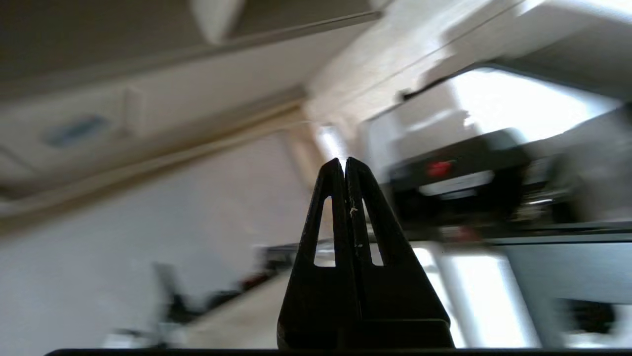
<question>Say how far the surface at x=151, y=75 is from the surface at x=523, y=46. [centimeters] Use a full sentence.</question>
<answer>The distance separating the surface at x=151, y=75 and the surface at x=523, y=46 is roughly 62.0 cm.</answer>
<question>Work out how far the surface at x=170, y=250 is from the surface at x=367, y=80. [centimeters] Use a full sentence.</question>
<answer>In the real scene, the surface at x=170, y=250 and the surface at x=367, y=80 are separated by 71.1 cm, point to point.</answer>
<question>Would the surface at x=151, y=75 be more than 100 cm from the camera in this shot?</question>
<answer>nope</answer>
